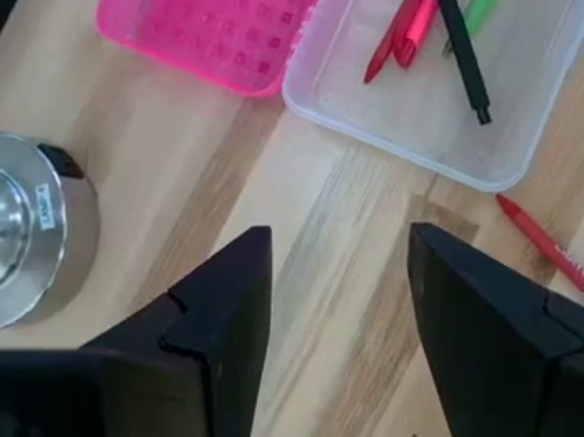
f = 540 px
The approach-axis offset between the TCP and the black pen at (444, 4) is 213 millimeters.
The horizontal offset in the image from the tool tip to the black pen at (444, 4) is 72 millimeters to the right.
Distance from the fingertips to the tray at (516, 52): 232 millimeters.
Only counting the approach direction, the red pencil at (566, 261) is forward of the fingertip plane by 143 millimeters.
Aligning the claw with the red pencil at (566, 261) in the gripper frame takes 128 millimeters to the right and 88 millimeters down.
